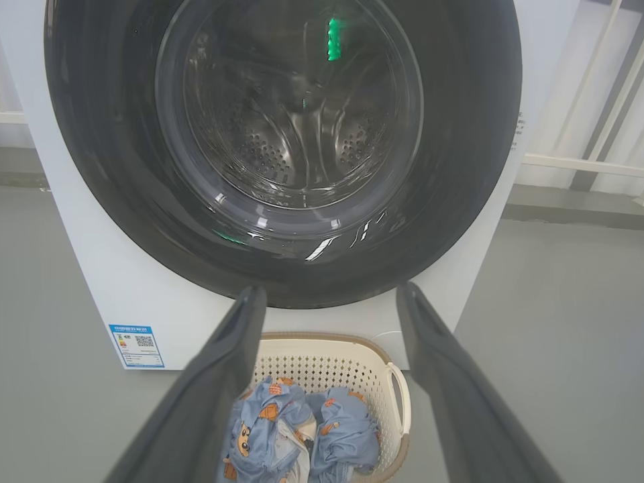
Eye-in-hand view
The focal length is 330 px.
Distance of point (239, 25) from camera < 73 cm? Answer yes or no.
Yes.
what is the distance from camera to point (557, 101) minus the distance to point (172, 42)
Around 78.4 cm.
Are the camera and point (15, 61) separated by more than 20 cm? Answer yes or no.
Yes.
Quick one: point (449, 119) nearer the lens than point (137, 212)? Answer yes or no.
Yes.
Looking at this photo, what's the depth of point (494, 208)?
Around 44.2 cm.
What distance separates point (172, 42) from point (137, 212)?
Around 19.2 cm.
